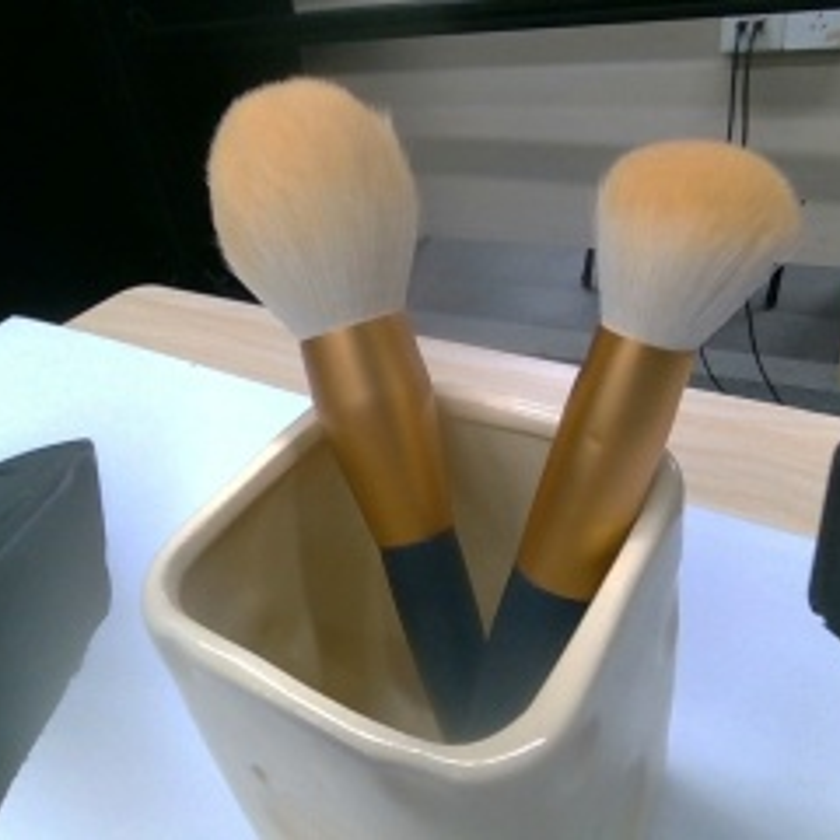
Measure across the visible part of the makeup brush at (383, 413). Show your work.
Real size ≈ 12.5 cm
Edges: (275, 86), (473, 681)
Size in pixels = sqrt((473 - 275)^2 + (681 - 86)^2) = 627 px
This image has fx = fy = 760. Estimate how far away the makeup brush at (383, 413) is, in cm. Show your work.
Depth = focal length * real size / size in pixels = 760 * 12.5 / 627 = 15.2 cm
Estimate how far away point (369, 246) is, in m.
0.143
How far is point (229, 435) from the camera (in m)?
0.364
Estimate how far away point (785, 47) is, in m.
1.082
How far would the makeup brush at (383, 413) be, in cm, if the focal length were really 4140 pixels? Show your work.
Depth = focal length * real size / size in pixels = 4140 * 12.5 / 627 = 82.5 cm
